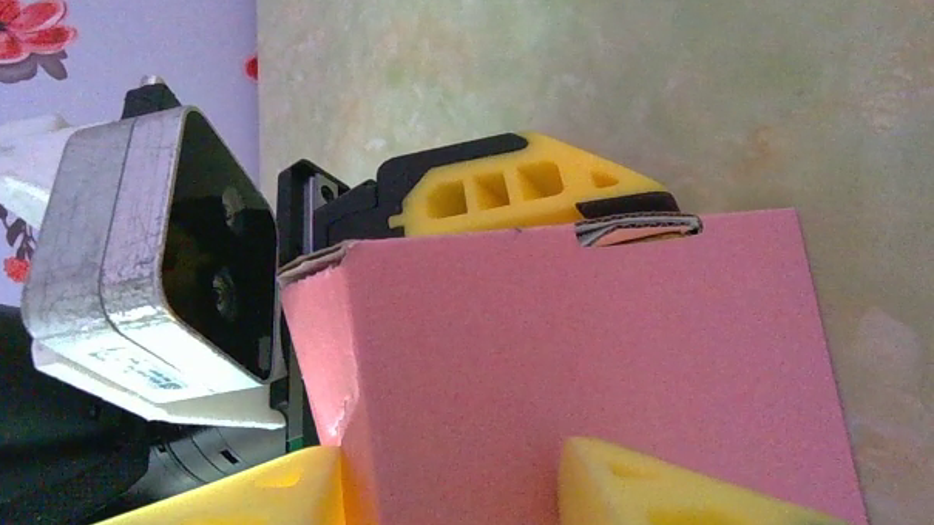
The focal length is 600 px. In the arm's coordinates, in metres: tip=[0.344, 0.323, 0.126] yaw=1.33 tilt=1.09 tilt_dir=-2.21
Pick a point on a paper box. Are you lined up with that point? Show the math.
Paper box: pixel (462, 351)
Where the gripper would land, going straight down: (849, 355)
Gap right in the image ~ 0.003 m
Gap up in the image ~ 0.020 m
Image right, in the arm's axes = (cos(yaw), sin(yaw)) = (cos(1.33), sin(1.33)) = (0.238, 0.971)
Image up, in the arm's axes = (-sin(yaw), cos(yaw)) = (-0.971, 0.238)
Move = gap right * image right + gap up * image up = 0.003 * (0.238, 0.971) + 0.020 * (-0.971, 0.238) = (-0.019, 0.008) m
Target = tip + move = (0.344, 0.323) + (-0.019, 0.008) = (0.325, 0.331) m
Distance to move = sqrt((-0.019)**2 + 0.008**2) = 0.021 m
Lined up (within 0.02 m)? 0.021 >= 0.02, so no
